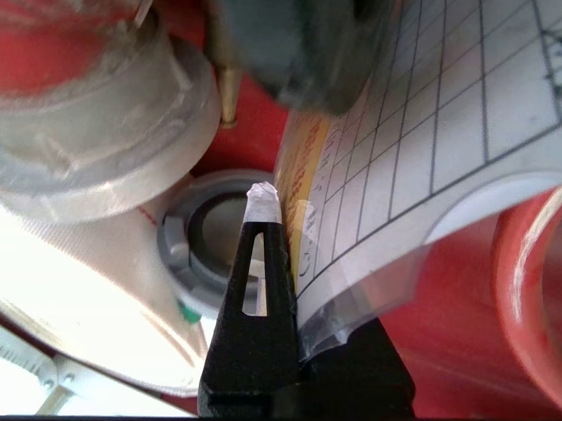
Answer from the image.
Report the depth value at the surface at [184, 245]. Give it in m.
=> 0.234 m
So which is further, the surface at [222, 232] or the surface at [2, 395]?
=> the surface at [2, 395]
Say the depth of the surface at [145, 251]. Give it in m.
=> 0.233 m
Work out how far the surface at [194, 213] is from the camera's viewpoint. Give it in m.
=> 0.244 m
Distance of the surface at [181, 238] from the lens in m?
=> 0.236 m
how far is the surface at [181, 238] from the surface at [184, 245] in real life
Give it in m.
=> 0.005 m
